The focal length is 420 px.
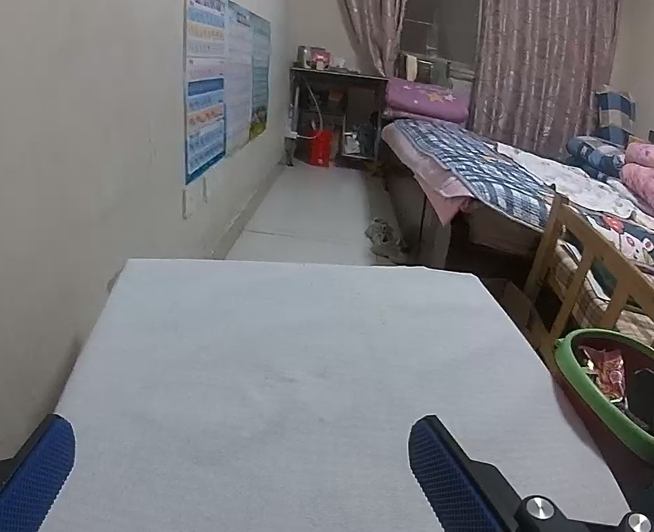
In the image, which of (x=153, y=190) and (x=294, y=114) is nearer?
(x=153, y=190)

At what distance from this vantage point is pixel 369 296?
0.561 metres

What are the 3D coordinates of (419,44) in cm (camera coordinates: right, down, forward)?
(80.3, -174.9, 293.1)

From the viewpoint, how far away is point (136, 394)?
1.121 feet

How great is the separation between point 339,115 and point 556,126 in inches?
73.69

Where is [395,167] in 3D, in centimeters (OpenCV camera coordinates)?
(40.0, -55.6, 230.1)

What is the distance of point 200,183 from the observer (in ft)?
3.978

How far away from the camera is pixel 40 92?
44.9cm

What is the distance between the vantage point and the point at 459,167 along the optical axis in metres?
1.224

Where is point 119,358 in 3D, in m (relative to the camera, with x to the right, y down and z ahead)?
(-0.210, 0.093, 0.379)

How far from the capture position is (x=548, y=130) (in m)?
3.054

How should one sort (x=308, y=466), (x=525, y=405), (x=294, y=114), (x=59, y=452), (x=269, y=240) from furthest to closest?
(x=294, y=114)
(x=269, y=240)
(x=525, y=405)
(x=308, y=466)
(x=59, y=452)

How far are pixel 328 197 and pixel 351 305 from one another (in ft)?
6.350

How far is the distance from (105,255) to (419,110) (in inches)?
97.44

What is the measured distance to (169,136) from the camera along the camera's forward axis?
0.943m

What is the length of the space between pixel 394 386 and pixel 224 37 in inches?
50.54

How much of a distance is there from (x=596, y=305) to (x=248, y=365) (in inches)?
30.44

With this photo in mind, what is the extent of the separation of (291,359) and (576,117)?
12.023 feet

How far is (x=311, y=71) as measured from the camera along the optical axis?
2784 mm

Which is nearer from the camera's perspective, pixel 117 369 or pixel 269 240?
pixel 117 369

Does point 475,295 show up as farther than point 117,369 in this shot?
Yes

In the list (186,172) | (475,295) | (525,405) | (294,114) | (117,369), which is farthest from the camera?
(294,114)

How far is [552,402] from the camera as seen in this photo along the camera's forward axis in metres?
0.414
